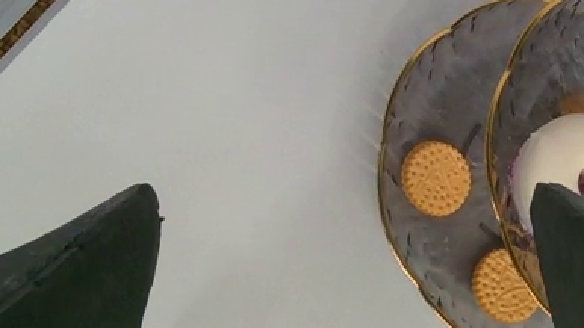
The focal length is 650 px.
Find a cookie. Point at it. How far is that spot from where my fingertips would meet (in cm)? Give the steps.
Where the fingertips would meet: at (346, 197), depth ≈ 14.9 cm
Cookie: at (436, 167), depth ≈ 42.7 cm
Forward = object depth − fingertip depth = 42.7 − 14.9 = 27.8 cm
Right of the fingertips ≈ 5.6 cm
Down from the fingertips ≈ 1.3 cm
Distance = √(forward² + right² + down²) = √(27.8² + 5.6² + 1.3²) = 28.4 cm
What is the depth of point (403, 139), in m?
0.429
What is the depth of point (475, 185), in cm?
44.3
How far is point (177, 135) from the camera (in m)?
0.404
